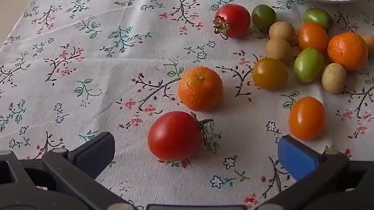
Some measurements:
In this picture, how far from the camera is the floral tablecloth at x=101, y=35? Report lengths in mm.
The camera is 277 mm from the floral tablecloth at x=101, y=35.
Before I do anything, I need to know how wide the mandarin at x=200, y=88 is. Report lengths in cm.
Roughly 3.6 cm.
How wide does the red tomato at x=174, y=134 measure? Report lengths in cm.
Maybe 3.9 cm.
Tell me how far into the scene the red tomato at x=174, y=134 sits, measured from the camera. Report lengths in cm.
16.7 cm, roughly.
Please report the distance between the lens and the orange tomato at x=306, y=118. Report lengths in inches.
Close to 7.1 in.
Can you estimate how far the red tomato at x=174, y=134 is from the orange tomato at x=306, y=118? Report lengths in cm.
approx 10.0 cm
